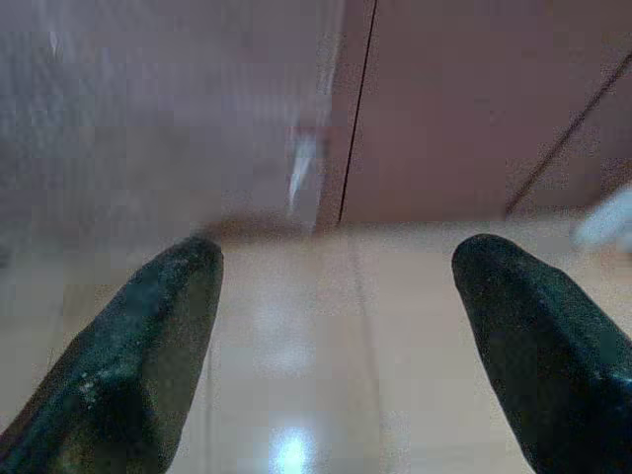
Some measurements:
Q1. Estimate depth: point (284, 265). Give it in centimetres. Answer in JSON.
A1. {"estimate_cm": 82.4}

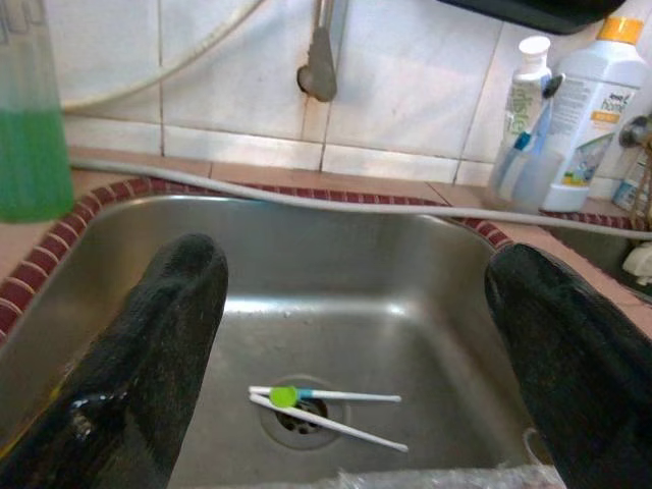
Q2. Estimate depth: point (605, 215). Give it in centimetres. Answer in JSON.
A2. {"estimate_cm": 57.6}

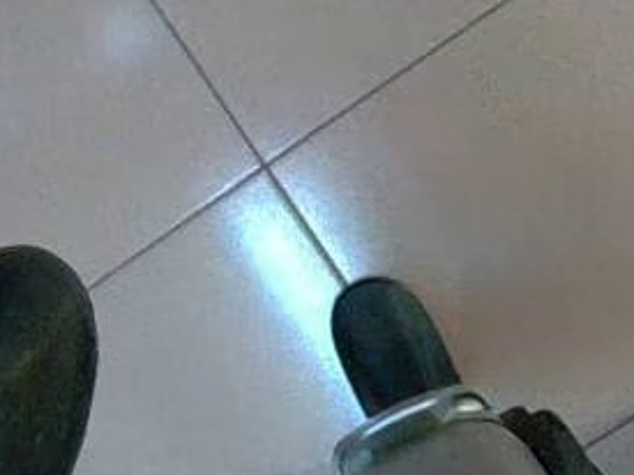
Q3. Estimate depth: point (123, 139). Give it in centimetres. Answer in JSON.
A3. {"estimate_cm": 66.5}

